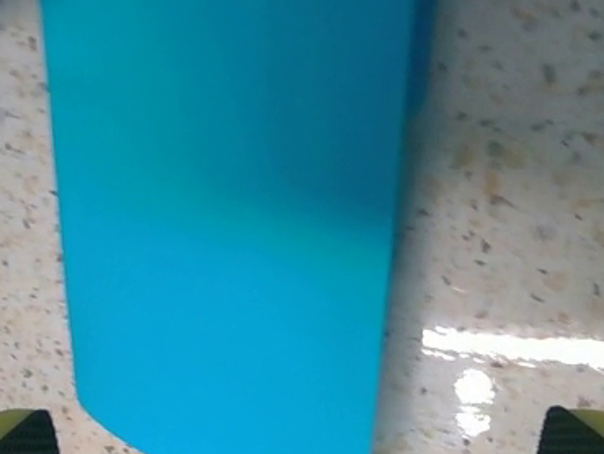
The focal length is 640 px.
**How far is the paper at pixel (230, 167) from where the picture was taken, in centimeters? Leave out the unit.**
14.2

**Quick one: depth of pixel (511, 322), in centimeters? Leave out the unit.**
12.3

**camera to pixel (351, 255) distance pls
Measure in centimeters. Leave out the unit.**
13.3

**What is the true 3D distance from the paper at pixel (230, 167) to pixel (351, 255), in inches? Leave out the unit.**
1.3

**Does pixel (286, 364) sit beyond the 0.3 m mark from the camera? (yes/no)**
No.

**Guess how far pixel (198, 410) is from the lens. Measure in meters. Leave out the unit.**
0.170

